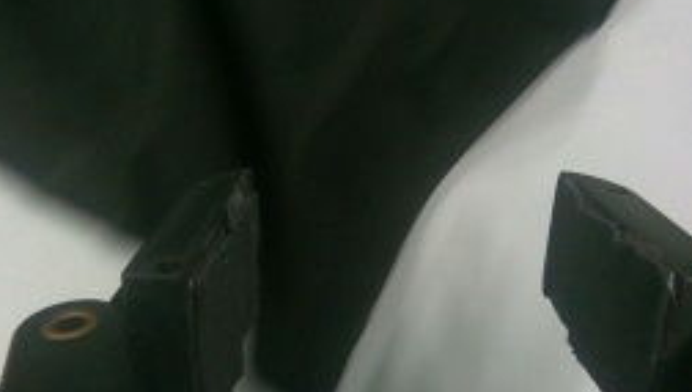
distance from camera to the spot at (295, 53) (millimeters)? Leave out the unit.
191
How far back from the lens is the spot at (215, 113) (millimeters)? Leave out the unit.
184
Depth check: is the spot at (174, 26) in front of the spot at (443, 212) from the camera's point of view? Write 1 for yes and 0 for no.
0
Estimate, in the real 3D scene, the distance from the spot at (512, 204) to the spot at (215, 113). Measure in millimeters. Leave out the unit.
93
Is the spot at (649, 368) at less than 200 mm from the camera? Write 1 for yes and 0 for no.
1
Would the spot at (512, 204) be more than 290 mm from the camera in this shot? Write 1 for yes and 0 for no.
0
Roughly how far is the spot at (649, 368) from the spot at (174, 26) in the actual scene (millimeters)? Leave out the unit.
174
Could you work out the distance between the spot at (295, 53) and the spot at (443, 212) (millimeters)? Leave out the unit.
70
